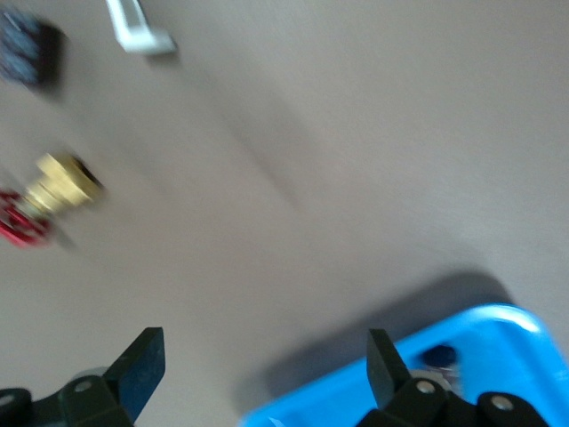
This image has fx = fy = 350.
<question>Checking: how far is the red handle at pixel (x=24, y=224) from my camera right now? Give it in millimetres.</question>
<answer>Approximately 267 mm.</answer>
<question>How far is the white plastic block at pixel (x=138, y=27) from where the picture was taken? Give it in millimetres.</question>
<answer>The depth is 228 mm.</answer>
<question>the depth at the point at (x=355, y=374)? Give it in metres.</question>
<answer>Close to 0.262 m.</answer>
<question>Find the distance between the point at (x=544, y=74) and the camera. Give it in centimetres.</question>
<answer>Approximately 21.8 cm.</answer>
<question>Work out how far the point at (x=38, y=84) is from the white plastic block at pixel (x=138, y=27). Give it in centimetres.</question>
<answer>approx 9.9 cm</answer>
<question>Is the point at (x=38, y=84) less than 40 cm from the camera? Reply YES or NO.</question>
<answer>YES</answer>
